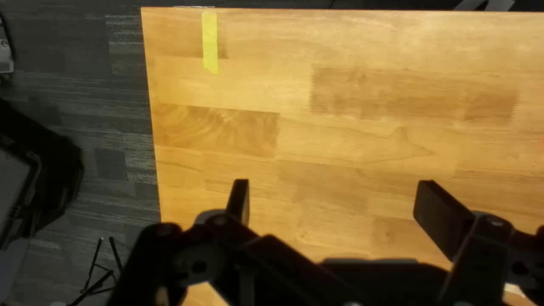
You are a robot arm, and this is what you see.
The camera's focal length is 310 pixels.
Say how far the surface at (153, 152) is from the surface at (228, 102).
=> 1.12 m
What is the depth value of the surface at (78, 229)?
=> 1.77 m
Of the two, the surface at (134, 241) and the surface at (63, 284), which one is farther back?
=> The surface at (63, 284)
What's the straight distance from the surface at (41, 215) over to the surface at (134, 241)?
=> 0.45 m
Find the distance between the surface at (228, 102) and the camera.
=> 0.50 m
At what distance from the camera does the surface at (41, 215) appear?
=> 1.48 m
The surface at (153, 152) — depth?
=> 1.50 m
